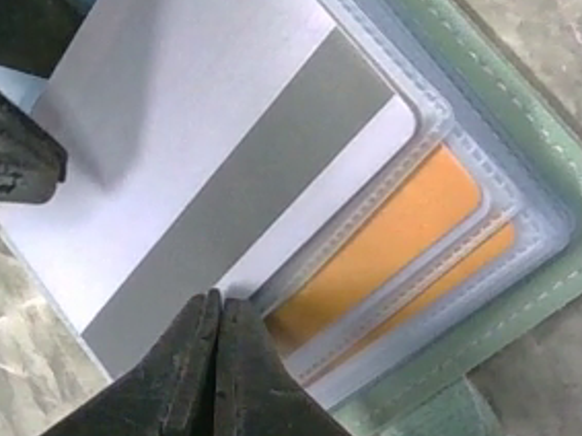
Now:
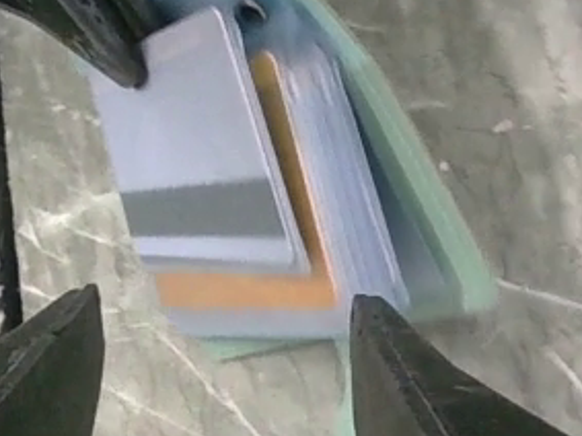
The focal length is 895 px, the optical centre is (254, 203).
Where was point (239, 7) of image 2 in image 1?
moved
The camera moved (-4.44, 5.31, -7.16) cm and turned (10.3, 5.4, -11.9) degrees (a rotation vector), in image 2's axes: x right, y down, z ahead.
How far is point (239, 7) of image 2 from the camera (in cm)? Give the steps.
Same point in image 1: it moved, so can't triangulate
Depth ≈ 18.4 cm
